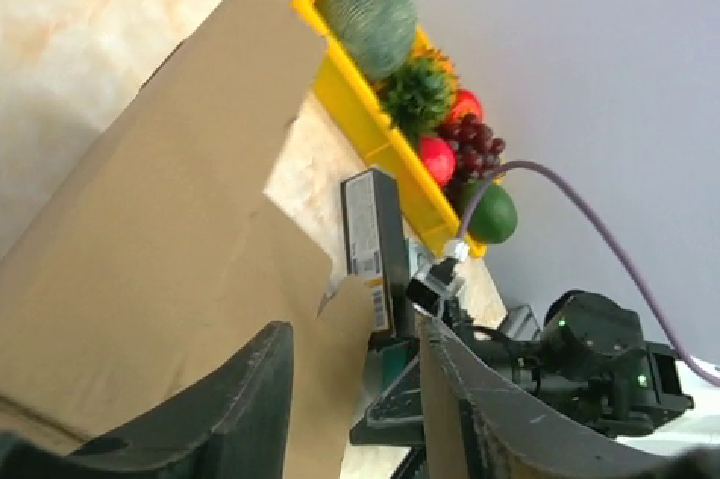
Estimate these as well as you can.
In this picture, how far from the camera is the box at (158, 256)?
21.3 centimetres.
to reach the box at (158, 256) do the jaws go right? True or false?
False.
